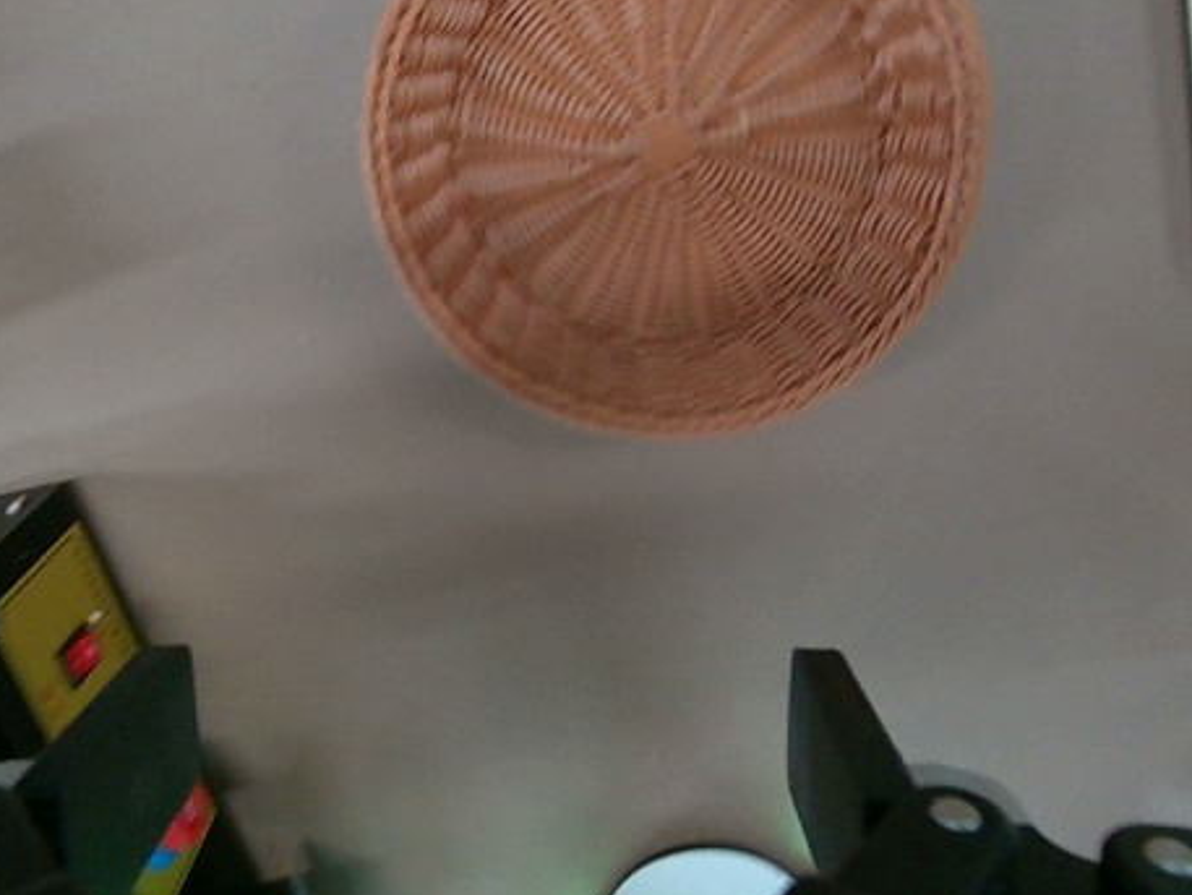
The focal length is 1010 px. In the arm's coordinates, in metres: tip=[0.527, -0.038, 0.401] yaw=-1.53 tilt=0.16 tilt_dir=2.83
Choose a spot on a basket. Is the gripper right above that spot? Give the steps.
Basket: at (676, 90)
Spot straight below the gripper: (588, 211)
Gap right in the image ≈ 0.045 m
Gap up in the image ≈ 0.062 m
Image right, in the arm's axes = (cos(yaw), sin(yaw)) = (cos(-1.53), sin(-1.53)) = (0.041, -0.999)
Image up, in the arm's axes = (-sin(yaw), cos(yaw)) = (0.999, 0.041)
Move = gap right × image right + gap up × image up = 0.045 × (0.041, -0.999) + 0.062 × (0.999, 0.041) = (0.064, -0.042) m
Target = tip + move = (0.527, -0.038) + (0.064, -0.042) = (0.591, -0.080) m
Length of the move = √(0.064² + (-0.042)²) = 0.077 m
Lined up (within 0.02 m)? 0.077 ≥ 0.02, so no
